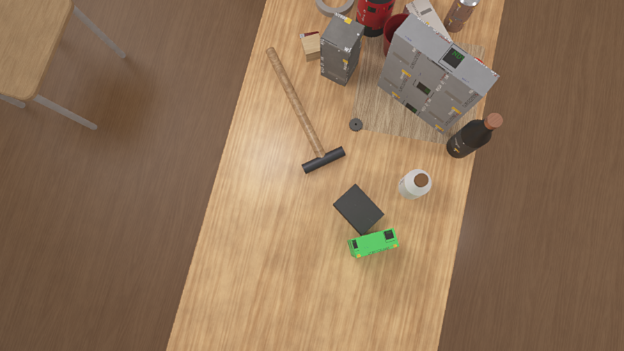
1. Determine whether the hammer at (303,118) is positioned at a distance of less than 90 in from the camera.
Yes
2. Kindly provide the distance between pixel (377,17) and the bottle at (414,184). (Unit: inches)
16.3 in
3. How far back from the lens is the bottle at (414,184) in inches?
36.9 in
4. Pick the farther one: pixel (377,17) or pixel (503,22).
Pixel (503,22)
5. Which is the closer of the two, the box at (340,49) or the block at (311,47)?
The box
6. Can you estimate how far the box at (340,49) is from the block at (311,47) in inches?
7.2 in
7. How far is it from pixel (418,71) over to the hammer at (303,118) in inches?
12.2 in
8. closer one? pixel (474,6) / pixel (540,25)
Pixel (474,6)
